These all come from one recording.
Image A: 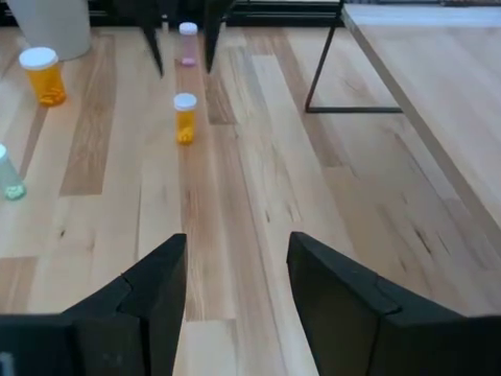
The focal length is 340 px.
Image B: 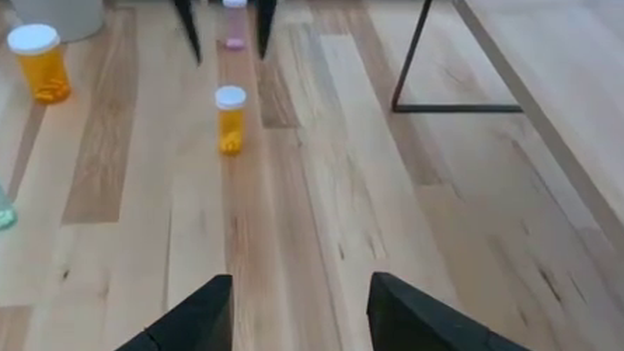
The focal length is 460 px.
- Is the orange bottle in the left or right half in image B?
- left
